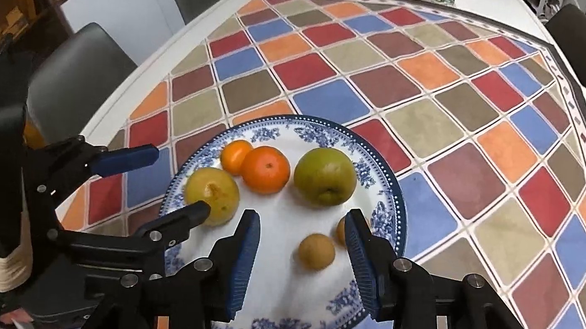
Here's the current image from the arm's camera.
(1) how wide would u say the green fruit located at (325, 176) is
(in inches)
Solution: Around 1.9 inches across.
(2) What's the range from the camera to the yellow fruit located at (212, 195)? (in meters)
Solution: Depth: 0.187 meters.
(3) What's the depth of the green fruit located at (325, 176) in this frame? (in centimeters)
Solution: Maybe 18.5 centimeters.
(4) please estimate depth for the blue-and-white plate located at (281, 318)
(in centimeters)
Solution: Its depth is about 15.7 centimeters.
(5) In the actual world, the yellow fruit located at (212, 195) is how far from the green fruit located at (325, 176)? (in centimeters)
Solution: Looks like 8.7 centimeters.
